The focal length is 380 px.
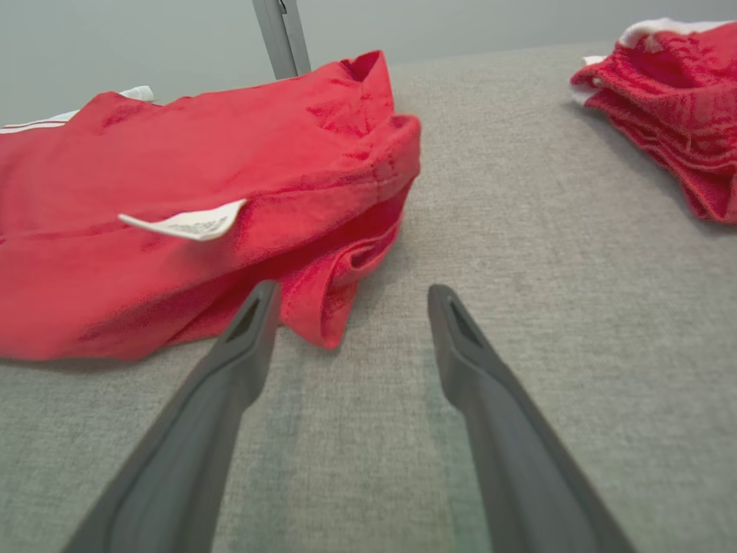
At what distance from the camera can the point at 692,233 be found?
0.472ft

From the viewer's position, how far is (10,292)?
0.500 feet

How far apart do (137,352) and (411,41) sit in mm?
603

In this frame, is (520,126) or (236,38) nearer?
(520,126)

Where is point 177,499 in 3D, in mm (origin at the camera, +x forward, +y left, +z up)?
(55, 29, -33)

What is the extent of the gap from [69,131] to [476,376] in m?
0.366

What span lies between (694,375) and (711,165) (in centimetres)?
8.3

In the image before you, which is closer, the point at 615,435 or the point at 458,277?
the point at 615,435

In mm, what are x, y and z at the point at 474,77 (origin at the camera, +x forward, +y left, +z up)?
(271, -77, 145)

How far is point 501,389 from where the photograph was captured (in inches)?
2.93

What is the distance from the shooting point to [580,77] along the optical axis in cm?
20.2

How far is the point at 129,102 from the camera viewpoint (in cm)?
31.0

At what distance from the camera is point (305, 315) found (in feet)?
0.400

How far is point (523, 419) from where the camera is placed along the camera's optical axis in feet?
0.225

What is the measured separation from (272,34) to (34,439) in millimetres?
637

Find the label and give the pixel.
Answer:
[187, 222]

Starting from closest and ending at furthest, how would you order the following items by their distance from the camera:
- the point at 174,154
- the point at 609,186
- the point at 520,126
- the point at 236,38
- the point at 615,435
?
the point at 615,435 → the point at 609,186 → the point at 520,126 → the point at 174,154 → the point at 236,38

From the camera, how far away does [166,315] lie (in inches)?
5.31
